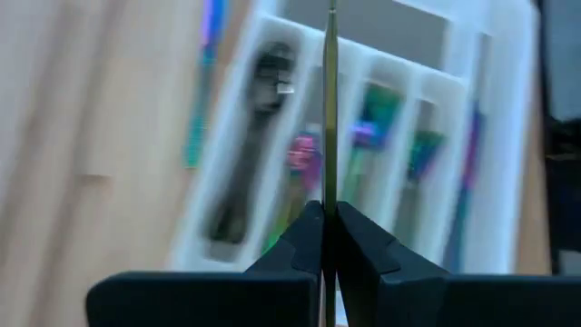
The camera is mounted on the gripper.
[INFO] d(the surface at (208, 222), the tray at (508, 136)): 13.0 inches
[INFO] d(the surface at (108, 141), the surface at (310, 227)): 11.2 inches
[INFO] d(the surface at (288, 284), the surface at (295, 72)): 12.3 inches
